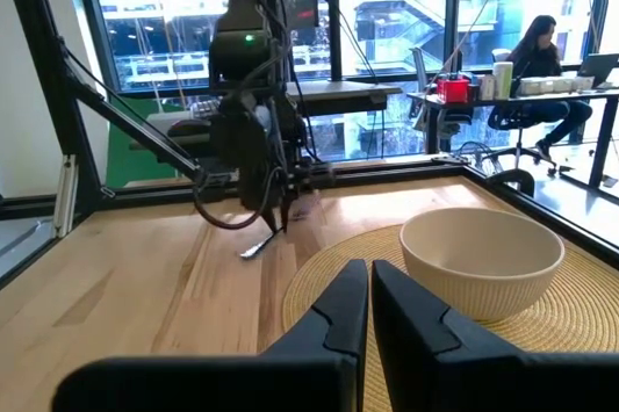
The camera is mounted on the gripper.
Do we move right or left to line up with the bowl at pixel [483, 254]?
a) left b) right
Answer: b
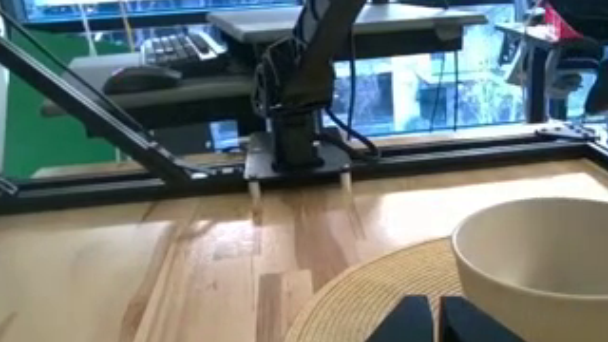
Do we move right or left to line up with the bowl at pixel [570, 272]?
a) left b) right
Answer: b
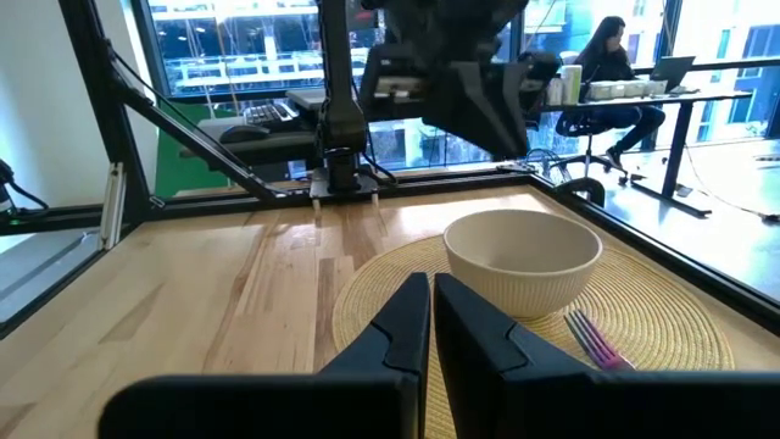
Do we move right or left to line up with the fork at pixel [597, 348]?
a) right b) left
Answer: a
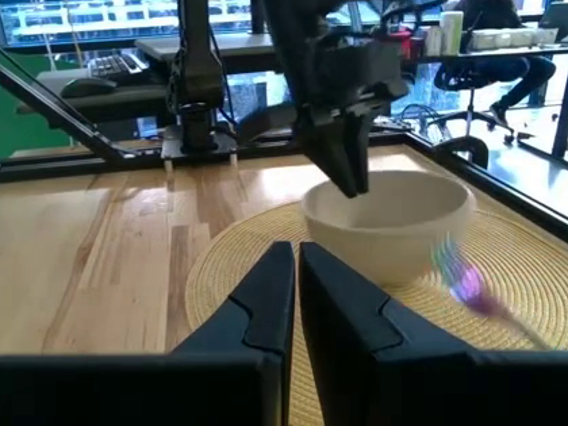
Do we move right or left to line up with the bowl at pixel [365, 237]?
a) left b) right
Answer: b
